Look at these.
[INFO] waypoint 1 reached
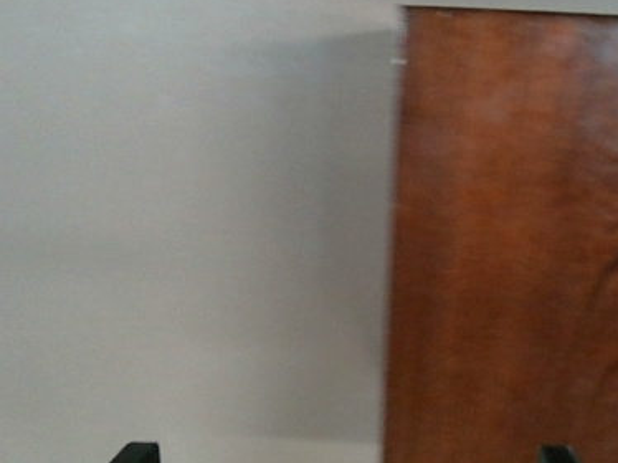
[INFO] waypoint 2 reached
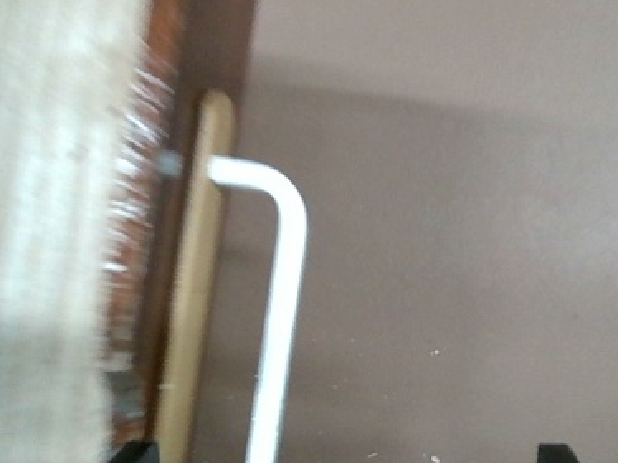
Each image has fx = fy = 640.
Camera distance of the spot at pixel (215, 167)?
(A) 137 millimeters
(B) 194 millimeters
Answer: B
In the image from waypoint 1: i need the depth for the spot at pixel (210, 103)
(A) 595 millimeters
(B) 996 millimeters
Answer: A
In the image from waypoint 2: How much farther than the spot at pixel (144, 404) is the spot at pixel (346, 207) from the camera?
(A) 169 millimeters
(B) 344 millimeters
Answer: A
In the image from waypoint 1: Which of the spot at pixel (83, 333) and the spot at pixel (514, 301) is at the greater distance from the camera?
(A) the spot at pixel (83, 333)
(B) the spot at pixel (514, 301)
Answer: A
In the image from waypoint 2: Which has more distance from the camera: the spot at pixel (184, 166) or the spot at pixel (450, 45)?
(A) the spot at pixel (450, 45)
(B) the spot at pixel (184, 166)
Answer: A
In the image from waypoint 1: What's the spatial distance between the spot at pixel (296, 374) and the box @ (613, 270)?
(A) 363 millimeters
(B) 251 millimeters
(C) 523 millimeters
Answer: A
